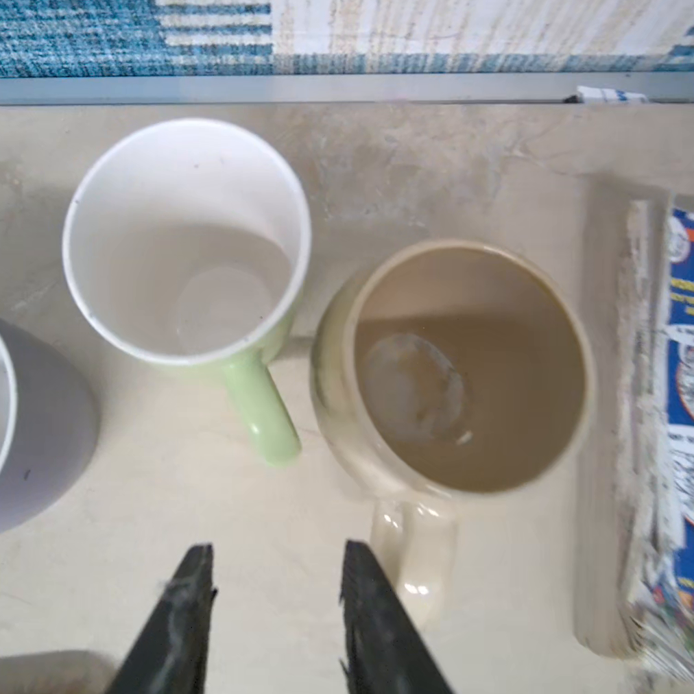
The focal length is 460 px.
What direction, left or right, puts the gripper in line with the cream mug at (448,364)?
Right
How much more must the gripper move forward for its fingers to be level with the cream mug at (448,364), in inches?
Approximately 5.4 inches
